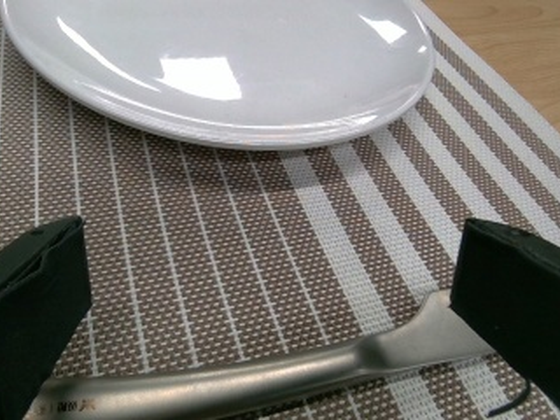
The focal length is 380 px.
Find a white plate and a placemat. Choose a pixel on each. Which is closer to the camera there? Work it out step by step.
White plate: at (279, 74), depth ~ 18.0 cm
Placemat: at (268, 252), depth ~ 12.6 cm
Compare the depths: 12.6 < 18.0
Closer to the camera: placemat
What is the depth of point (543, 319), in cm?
6.9
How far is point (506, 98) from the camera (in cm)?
20.0
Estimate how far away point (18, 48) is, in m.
0.14
